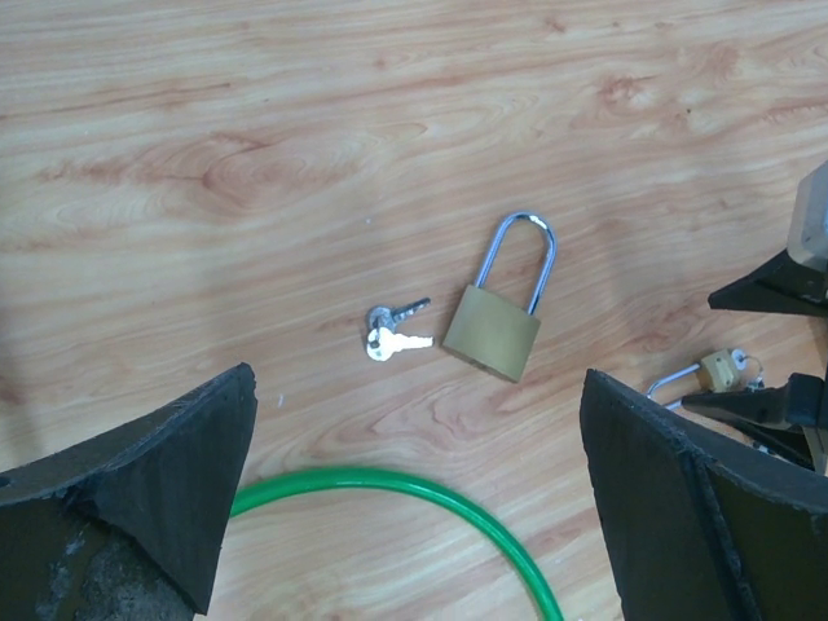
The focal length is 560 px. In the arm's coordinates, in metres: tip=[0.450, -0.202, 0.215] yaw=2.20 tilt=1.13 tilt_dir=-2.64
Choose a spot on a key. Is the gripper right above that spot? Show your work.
Key: pixel (387, 343)
Spot straight below the gripper: (333, 414)
Error right in the image ≈ 0.032 m
Error up in the image ≈ 0.045 m
Image right, in the arm's axes = (cos(yaw), sin(yaw)) = (cos(2.20), sin(2.20)) = (-0.589, 0.808)
Image up, in the arm's axes = (-sin(yaw), cos(yaw)) = (-0.808, -0.589)
Move = error right · image right + error up · image up = 0.032 · (-0.589, 0.808) + 0.045 · (-0.808, -0.589) = (-0.055, -0.001) m
Target = tip + move = (0.450, -0.202) + (-0.055, -0.001) = (0.395, -0.203) m
Distance to move = √((-0.055)² + (-0.001)²) = 0.055 m
Lined up (within 0.02 m)? 0.055 ≥ 0.02, so no
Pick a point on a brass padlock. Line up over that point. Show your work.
Brass padlock: pixel (494, 329)
Spot straight below the gripper: (333, 414)
Error right in the image ≈ 0.099 m
Error up in the image ≈ 0.056 m
Image right, in the arm's axes = (cos(yaw), sin(yaw)) = (cos(2.20), sin(2.20)) = (-0.589, 0.808)
Image up, in the arm's axes = (-sin(yaw), cos(yaw)) = (-0.808, -0.589)
Move = error right · image right + error up · image up = 0.099 · (-0.589, 0.808) + 0.056 · (-0.808, -0.589) = (-0.104, 0.047) m
Target = tip + move = (0.450, -0.202) + (-0.104, 0.047) = (0.346, -0.155) m
Distance to move = √((-0.104)² + 0.047²) = 0.114 m
Lined up before the move (within 0.02 m)? 0.114 ≥ 0.02, so no
